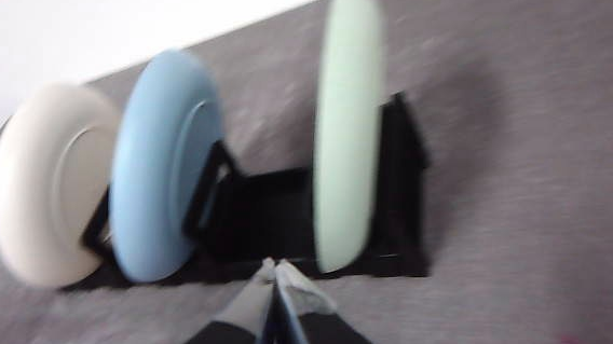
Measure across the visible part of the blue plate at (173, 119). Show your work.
Actual span ≈ 18.1 cm
Edges: (133, 280), (190, 54)
Span in pixels = √((190 - 133)² + (280 - 54)²) = 233 px
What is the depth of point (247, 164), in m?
0.534
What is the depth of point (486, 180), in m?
0.379
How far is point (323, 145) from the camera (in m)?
0.252
